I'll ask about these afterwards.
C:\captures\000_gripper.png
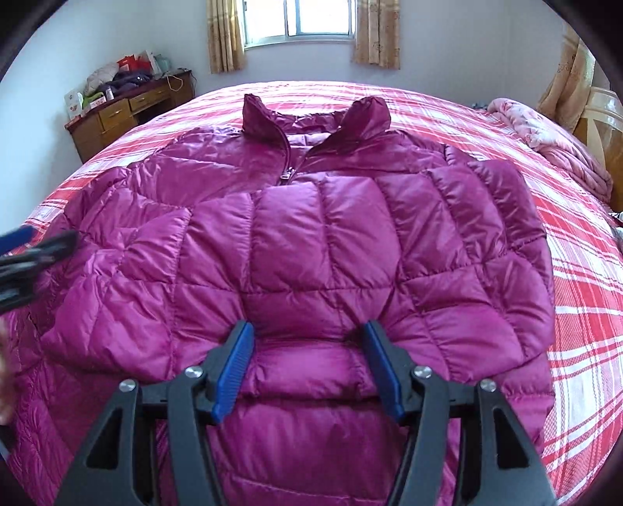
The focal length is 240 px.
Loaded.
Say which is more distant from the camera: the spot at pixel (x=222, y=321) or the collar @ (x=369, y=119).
The collar @ (x=369, y=119)

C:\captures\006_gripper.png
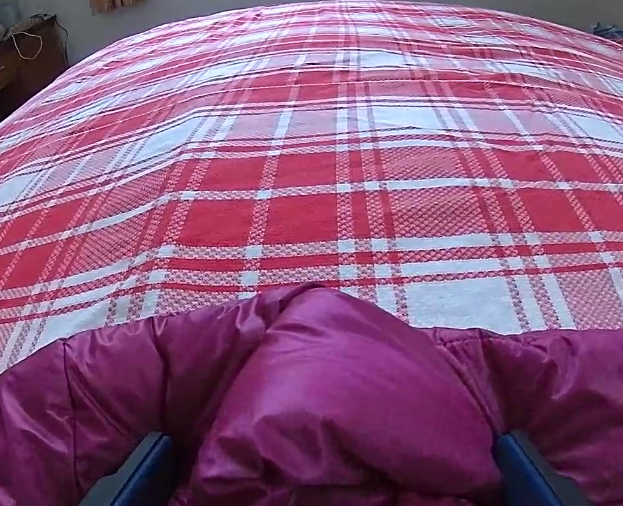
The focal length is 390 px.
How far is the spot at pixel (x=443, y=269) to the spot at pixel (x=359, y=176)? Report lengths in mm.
About 73 mm

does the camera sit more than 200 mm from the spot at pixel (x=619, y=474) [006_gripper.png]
Nope

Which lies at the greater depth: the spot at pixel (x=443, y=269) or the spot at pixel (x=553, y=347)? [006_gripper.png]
The spot at pixel (x=443, y=269)

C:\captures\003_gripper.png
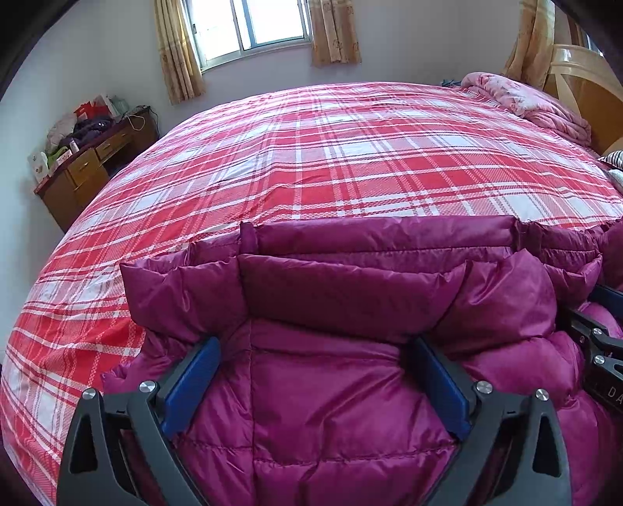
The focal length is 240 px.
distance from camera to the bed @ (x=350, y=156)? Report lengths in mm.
About 270 mm

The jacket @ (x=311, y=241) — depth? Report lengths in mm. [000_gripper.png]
About 134 mm

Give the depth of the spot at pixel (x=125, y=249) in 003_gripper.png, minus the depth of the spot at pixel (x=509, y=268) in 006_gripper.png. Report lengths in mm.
81 mm

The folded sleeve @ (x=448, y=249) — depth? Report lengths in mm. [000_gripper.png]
About 124 mm

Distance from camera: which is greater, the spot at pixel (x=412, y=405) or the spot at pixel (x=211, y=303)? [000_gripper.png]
The spot at pixel (x=211, y=303)

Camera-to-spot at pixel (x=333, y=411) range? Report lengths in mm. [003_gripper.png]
About 78 mm

